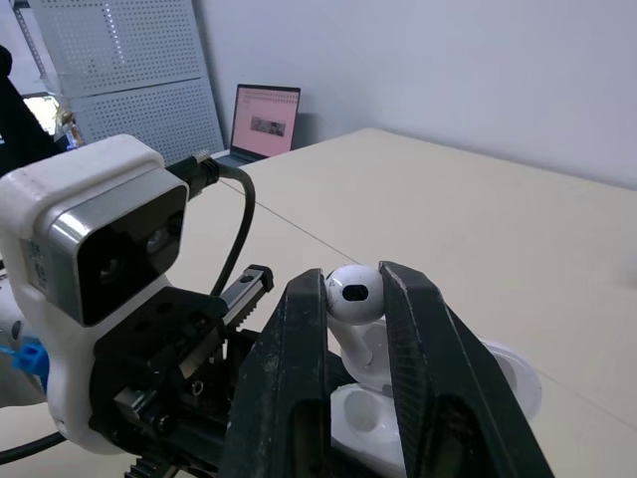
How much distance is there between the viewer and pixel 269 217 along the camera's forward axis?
526 mm

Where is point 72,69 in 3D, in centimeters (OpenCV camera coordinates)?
(-67.8, -47.4, 105.0)

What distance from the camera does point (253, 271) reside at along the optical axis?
7.03 inches

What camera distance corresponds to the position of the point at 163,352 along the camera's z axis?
0.119m

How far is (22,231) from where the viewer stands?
9.3 cm

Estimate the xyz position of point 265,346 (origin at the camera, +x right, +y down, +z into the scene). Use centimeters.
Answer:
(-1.0, 1.9, 6.9)

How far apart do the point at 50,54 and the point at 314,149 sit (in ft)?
2.658

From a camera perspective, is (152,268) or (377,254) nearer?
(152,268)

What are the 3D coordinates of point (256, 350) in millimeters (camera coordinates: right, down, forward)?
(-11, 19, 69)

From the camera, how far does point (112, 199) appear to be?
103 mm

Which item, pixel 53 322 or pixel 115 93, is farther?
pixel 115 93

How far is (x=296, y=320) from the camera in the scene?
0.239ft

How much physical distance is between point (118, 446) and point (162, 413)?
0.096 feet

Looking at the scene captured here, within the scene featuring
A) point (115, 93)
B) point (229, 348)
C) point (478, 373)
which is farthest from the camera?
point (115, 93)

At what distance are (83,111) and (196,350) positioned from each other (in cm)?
122.5

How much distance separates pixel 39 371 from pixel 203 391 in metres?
0.056

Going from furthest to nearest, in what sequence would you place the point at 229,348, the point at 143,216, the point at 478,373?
the point at 229,348 > the point at 143,216 > the point at 478,373

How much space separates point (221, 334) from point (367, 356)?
2.50 inches

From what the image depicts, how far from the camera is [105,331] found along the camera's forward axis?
4.98 inches

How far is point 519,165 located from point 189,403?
63.7cm

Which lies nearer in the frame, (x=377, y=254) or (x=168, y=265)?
(x=168, y=265)

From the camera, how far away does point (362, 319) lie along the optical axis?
0.310 feet

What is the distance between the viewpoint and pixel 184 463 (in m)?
0.117
